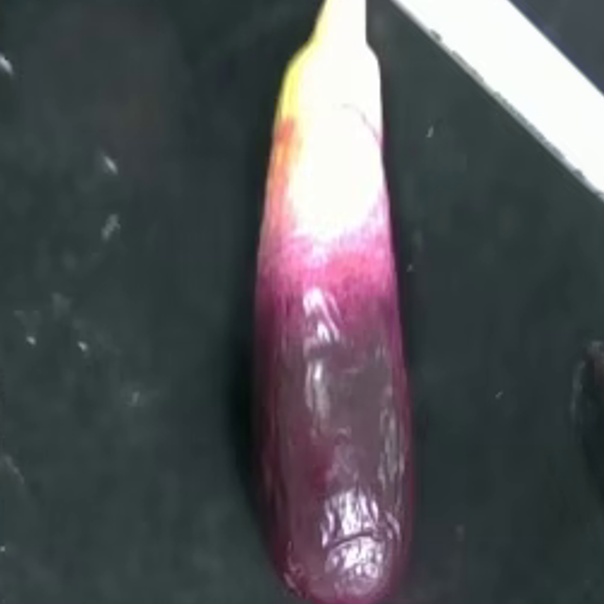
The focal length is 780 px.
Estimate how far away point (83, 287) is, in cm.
21.2
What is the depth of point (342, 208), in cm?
18.9
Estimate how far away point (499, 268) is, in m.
0.23
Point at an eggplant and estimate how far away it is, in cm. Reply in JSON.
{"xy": [338, 395], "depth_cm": 19.2}
